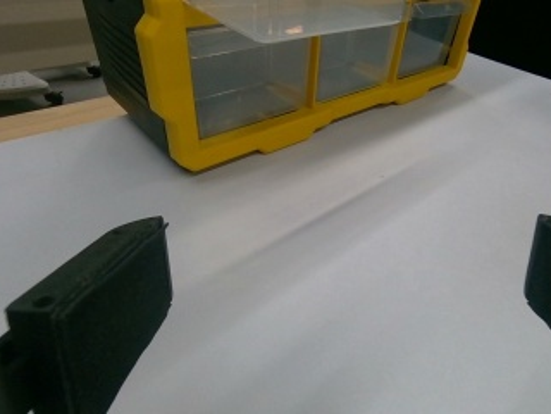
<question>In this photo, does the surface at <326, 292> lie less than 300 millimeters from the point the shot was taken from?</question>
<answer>Yep</answer>
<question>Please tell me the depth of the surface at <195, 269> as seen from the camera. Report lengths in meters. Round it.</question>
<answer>0.23 meters</answer>
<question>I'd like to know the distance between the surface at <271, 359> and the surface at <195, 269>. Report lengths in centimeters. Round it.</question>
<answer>7 centimeters</answer>
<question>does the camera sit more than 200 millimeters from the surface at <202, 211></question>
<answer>Yep</answer>
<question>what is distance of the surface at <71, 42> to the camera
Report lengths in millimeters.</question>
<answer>1141 millimeters</answer>
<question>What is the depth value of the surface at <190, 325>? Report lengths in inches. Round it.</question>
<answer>8 inches</answer>
